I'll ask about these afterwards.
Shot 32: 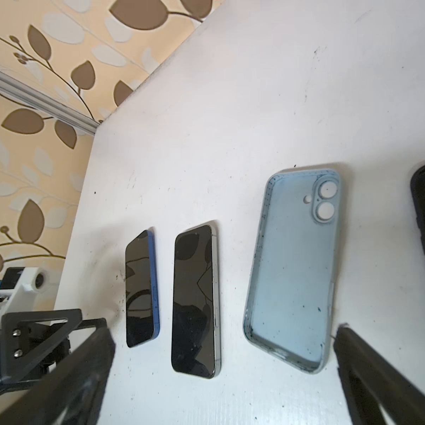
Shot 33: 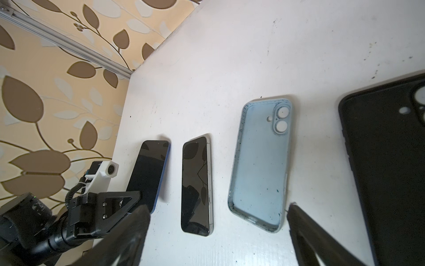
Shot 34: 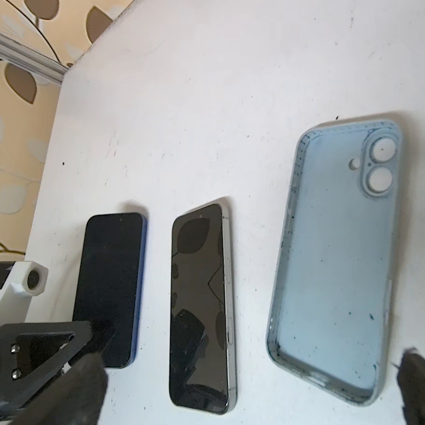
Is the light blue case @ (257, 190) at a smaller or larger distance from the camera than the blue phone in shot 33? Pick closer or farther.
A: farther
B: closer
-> B: closer
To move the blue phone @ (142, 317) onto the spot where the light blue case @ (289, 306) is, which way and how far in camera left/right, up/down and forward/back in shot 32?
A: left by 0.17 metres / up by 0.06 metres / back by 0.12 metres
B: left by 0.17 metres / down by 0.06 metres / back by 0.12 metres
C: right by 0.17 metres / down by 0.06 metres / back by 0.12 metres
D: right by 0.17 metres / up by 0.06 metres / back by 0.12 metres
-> D: right by 0.17 metres / up by 0.06 metres / back by 0.12 metres
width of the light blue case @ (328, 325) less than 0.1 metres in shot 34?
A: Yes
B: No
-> A: Yes
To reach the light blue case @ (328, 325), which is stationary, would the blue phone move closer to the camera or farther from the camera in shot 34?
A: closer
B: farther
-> A: closer
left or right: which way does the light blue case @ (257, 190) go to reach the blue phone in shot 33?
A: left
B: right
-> A: left
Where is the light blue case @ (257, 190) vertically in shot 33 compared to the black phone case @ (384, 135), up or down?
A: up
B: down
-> B: down
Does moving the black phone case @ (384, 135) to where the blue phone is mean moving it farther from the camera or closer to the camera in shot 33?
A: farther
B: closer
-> A: farther
